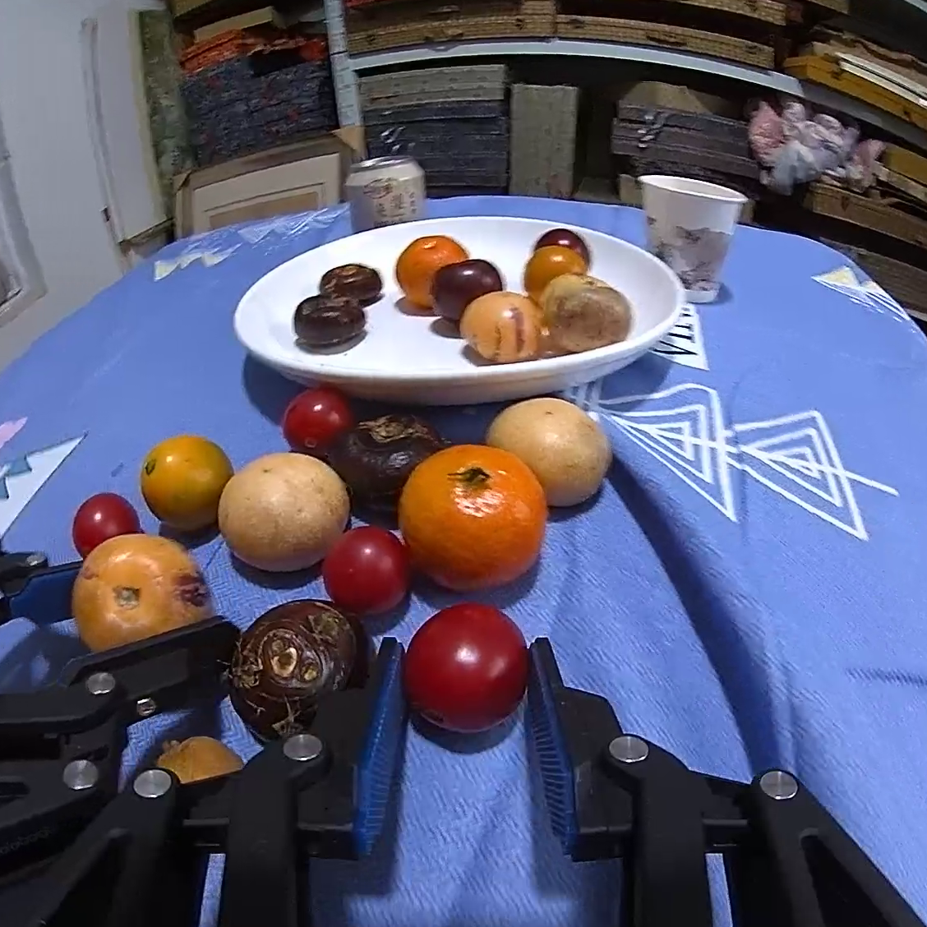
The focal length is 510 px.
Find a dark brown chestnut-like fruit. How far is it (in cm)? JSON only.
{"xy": [302, 652], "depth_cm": 12.2}
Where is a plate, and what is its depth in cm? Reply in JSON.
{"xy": [407, 356], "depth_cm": 24.6}
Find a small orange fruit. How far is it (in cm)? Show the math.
Position in the image: (471, 504)
Opposite edges: (398, 518), (546, 518)
Apparent span = 546 - 398 = 148 px
Real span: about 4.2 cm
Depth = focal length * real span / apparent span = 510 * 4.2 / 148 = 14.5 cm
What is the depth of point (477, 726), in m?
0.113
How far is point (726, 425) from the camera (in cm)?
20.7
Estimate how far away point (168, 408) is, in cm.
25.0
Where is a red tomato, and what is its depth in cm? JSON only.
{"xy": [466, 663], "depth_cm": 11.1}
